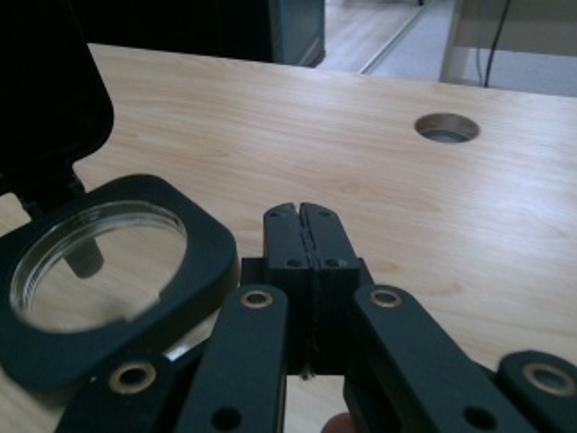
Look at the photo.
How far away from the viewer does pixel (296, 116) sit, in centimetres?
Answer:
approx. 35.4 cm
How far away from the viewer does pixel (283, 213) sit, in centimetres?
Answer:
approx. 10.3 cm
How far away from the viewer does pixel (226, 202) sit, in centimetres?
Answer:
approx. 26.8 cm
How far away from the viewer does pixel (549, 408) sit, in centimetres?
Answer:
approx. 5.2 cm
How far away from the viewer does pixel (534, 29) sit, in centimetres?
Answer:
approx. 114.2 cm
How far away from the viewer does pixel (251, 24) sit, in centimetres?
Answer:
approx. 134.2 cm
